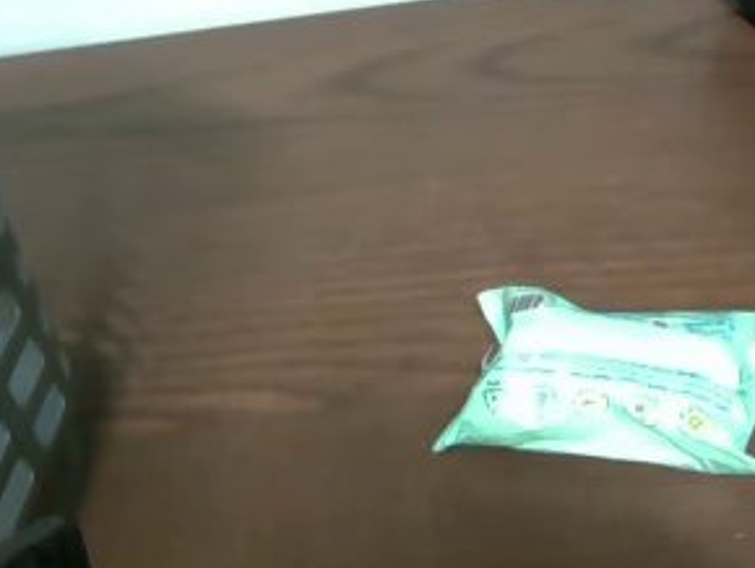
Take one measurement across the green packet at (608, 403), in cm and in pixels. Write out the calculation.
Physical span ≈ 5.7 cm
Endpoints: (604, 457), (615, 314)
Apparent span = √((615 − 604)² + (457 − 314)²) = 143 px
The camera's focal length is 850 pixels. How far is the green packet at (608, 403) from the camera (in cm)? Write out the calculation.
Depth = focal length × physical span / apparent span = 850 × 5.7 / 143 = 33.9 cm
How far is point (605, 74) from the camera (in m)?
0.507
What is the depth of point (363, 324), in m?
0.379
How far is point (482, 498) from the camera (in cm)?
31.2
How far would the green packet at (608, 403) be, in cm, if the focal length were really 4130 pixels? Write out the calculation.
Depth = focal length × physical span / apparent span = 4130 × 5.7 / 143 = 164.6 cm
